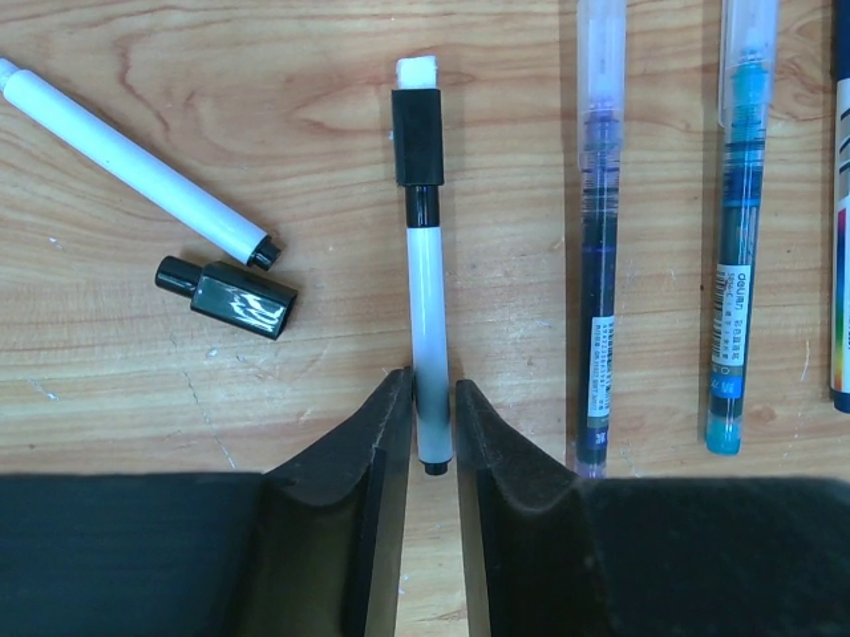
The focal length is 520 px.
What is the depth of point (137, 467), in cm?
14.8
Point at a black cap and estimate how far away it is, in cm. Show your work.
Location: (226, 292)
Endpoints: (160, 267), (287, 316)
Apparent span = √((287 − 160)² + (316 − 267)²) = 136 px
Real span ≈ 3.4 cm
Depth = focal length × real span ÷ apparent span = 520 × 3.4 ÷ 136 = 13.0 cm
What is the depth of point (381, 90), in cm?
13.5
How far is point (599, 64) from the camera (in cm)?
13.0
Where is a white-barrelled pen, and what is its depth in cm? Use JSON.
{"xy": [122, 158], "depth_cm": 12.5}
